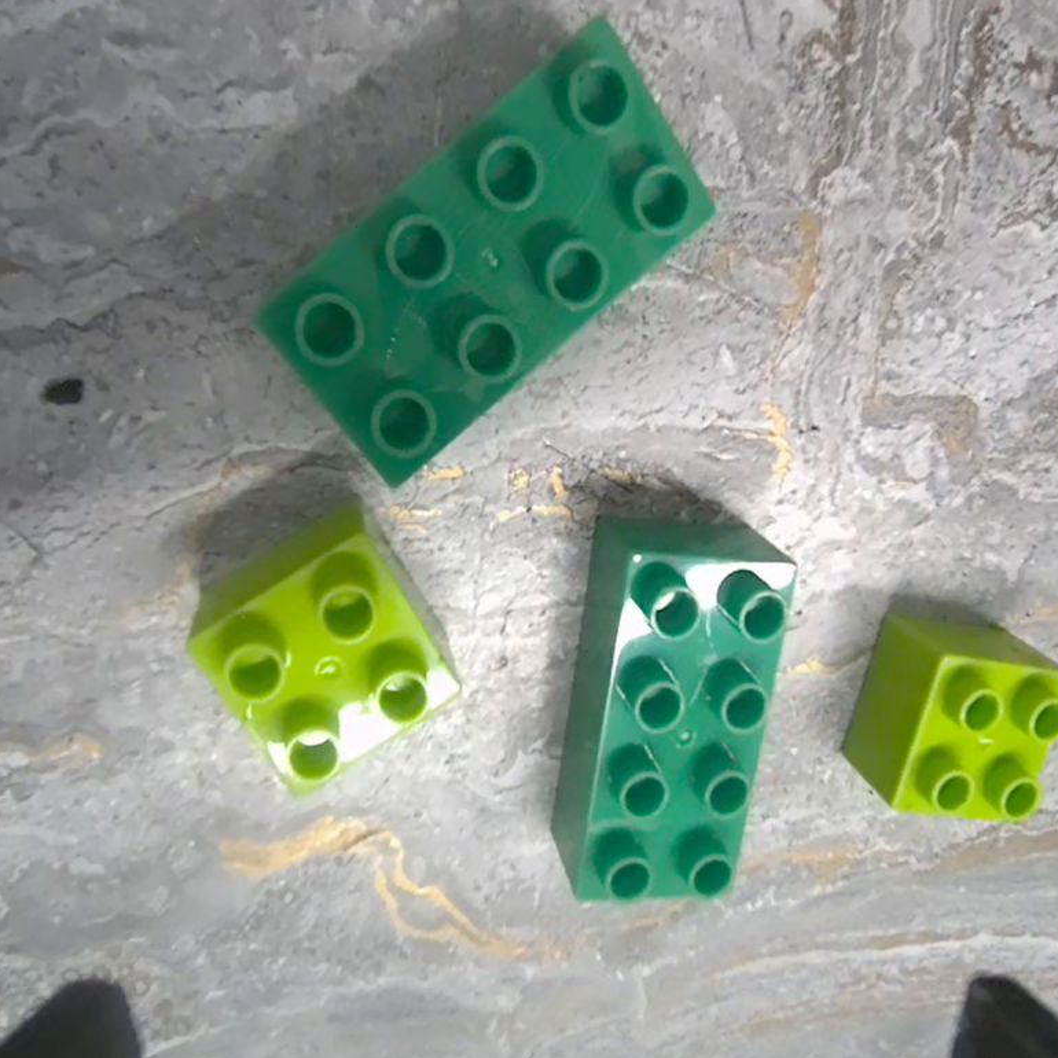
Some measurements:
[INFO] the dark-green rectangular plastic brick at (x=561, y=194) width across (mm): 30
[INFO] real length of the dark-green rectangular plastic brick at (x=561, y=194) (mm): 60
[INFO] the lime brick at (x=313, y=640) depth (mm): 139
